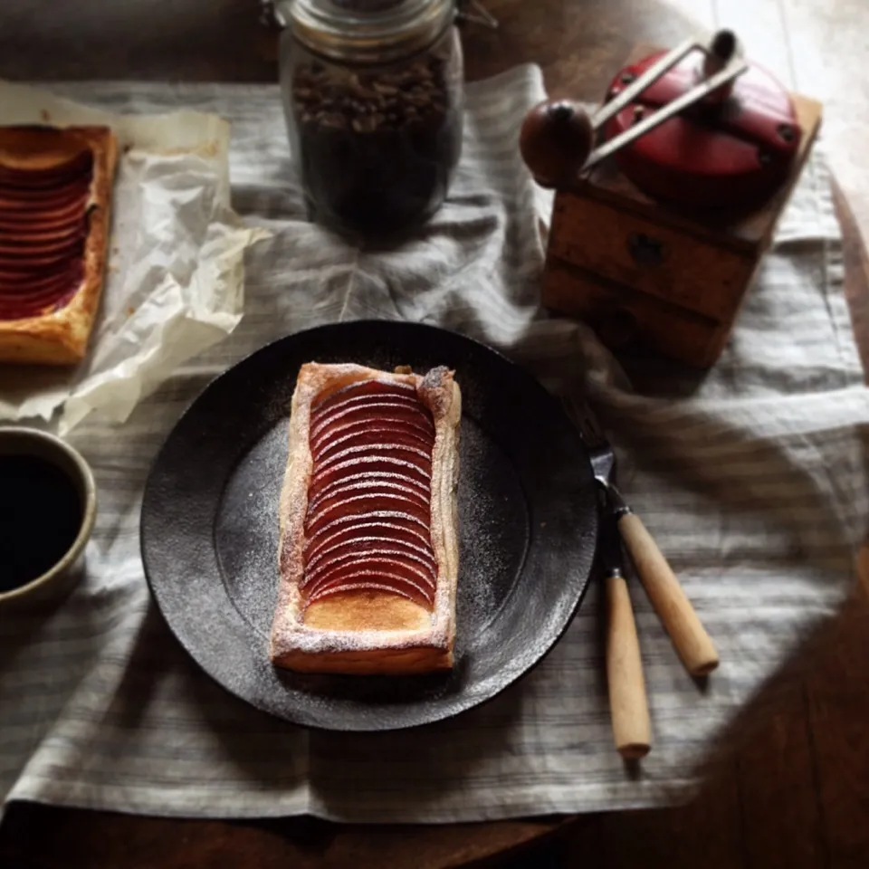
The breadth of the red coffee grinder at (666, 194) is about 13.9 cm.
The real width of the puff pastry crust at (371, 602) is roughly 8.3 cm.
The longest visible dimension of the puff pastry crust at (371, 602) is 14.6 cm.
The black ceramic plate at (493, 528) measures 23.1 cm across.
